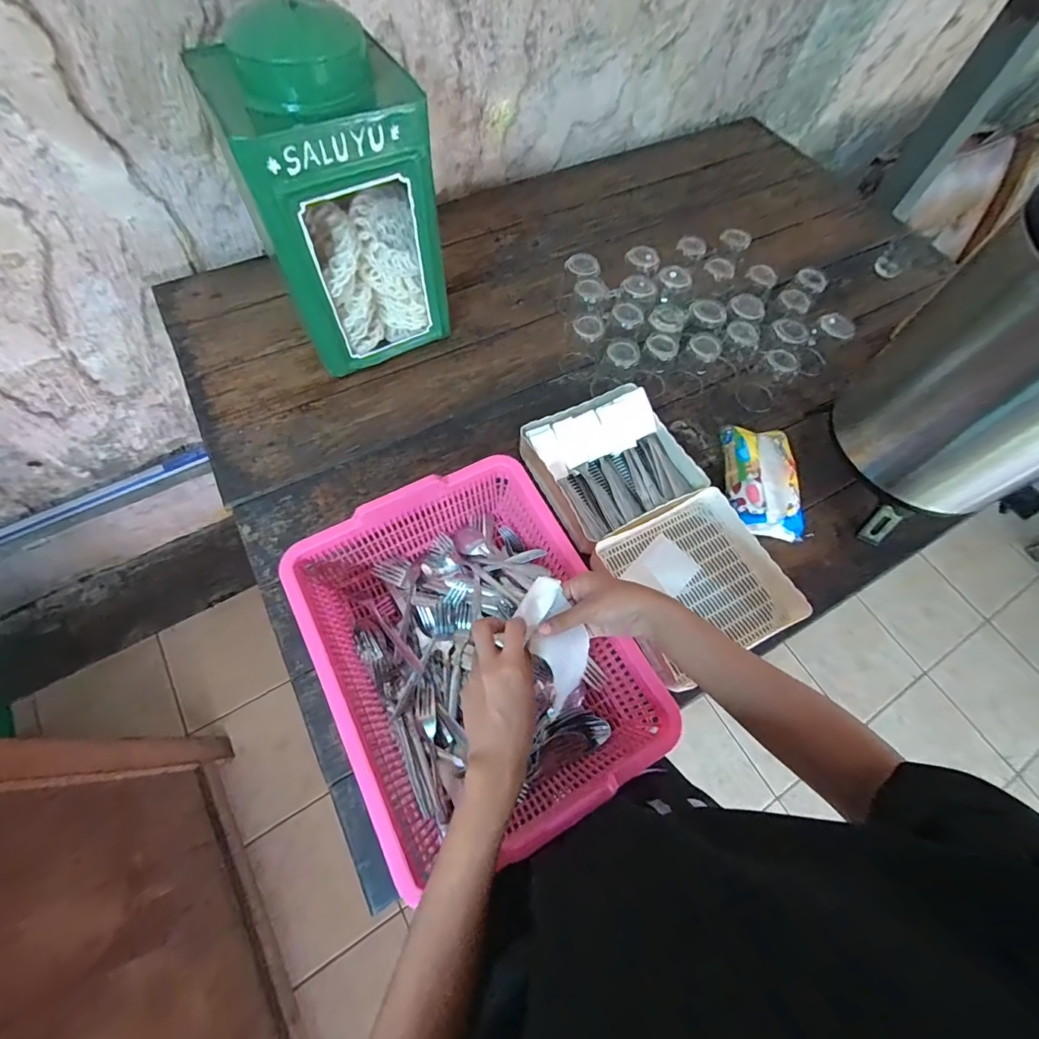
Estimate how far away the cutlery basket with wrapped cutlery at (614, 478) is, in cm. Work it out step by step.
Edges: (543, 494), (666, 427)
Physical size ≈ 21.5 cm
Size in the image = √((666 - 543)² + (494 - 427)²) = 140 px
Focal length ≈ 470 px
Depth = focal length · physical size / size in the image = 470 · 21.5 / 140 = 72.2 cm
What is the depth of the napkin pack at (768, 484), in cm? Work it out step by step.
Edges: (754, 432), (770, 537)
Physical size ≈ 16.6 cm
Size in the image = √((770 - 754)² + (537 - 432)²) = 106 px
Depth = focal length · physical size / size in the image = 470 · 16.6 / 106 = 73.6 cm
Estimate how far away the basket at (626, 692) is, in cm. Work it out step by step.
Edges: (389, 493), (548, 843)
Physical size ≈ 45.2 cm
Size in the image = √((548 - 389)² + (843 - 493)²) = 384 px
Depth = focal length · physical size / size in the image = 470 · 45.2 / 384 = 55.3 cm
